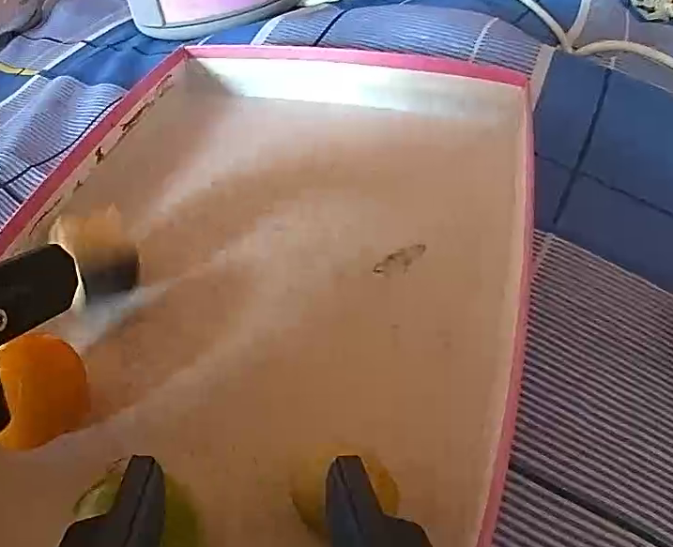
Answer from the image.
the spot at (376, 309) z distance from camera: 20.1 cm
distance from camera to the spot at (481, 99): 26.6 cm
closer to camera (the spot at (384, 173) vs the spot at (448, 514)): The spot at (448, 514)
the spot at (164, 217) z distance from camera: 24.0 cm
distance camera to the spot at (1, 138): 32.1 cm
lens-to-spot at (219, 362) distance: 18.8 cm
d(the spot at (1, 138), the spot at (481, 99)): 29.0 cm
